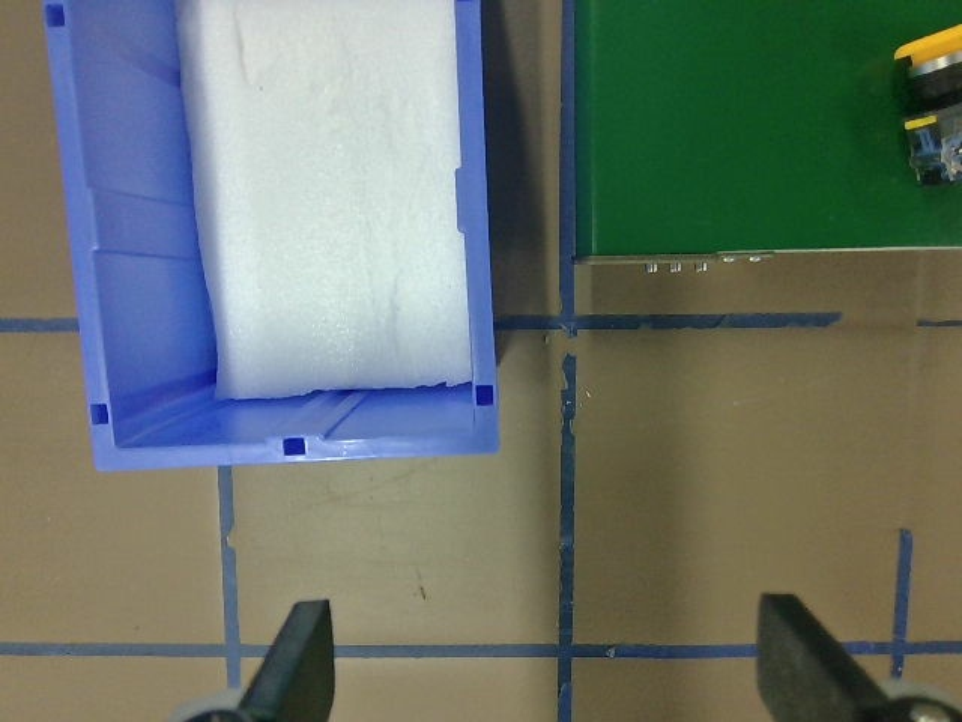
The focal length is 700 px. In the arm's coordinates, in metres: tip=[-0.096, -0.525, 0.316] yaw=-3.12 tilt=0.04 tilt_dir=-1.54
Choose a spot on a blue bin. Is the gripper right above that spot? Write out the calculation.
Blue bin: at (158, 417)
Where the gripper would land: (507, 411)
Gap right in the picture ≈ -0.193 m
Gap up in the picture ≈ 0.015 m
Picture right, in the arm's axes = (cos(yaw), sin(yaw)) = (cos(-3.12), sin(-3.12)) = (-1.000, -0.022)
Picture up, in the arm's axes = (-sin(yaw), cos(yaw)) = (0.022, -1.000)
Move = gap right × picture right + gap up × picture up = -0.193 × (-1.000, -0.022) + 0.015 × (0.022, -1.000) = (0.193, -0.011) m
New position = tip + move = (-0.096, -0.525) + (0.193, -0.011) = (0.097, -0.536) m
Distance to move = √(0.193² + (-0.011)²) = 0.193 m
Lined up (within 0.02 m)? 0.193 ≥ 0.02, so no
